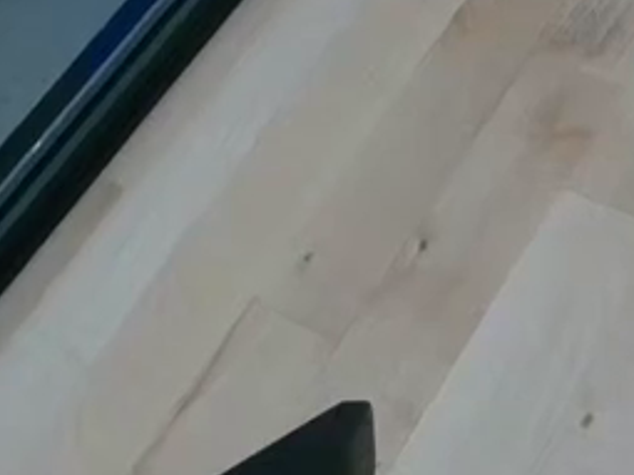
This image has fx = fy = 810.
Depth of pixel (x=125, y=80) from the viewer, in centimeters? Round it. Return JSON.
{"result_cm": 42}
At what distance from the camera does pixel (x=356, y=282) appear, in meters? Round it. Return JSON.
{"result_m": 0.34}
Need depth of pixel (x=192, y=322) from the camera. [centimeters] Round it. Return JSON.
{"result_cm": 36}
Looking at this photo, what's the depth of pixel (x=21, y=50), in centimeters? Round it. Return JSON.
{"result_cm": 189}
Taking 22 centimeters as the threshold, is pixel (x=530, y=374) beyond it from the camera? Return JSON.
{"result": true}
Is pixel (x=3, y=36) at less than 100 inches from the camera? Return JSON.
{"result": true}
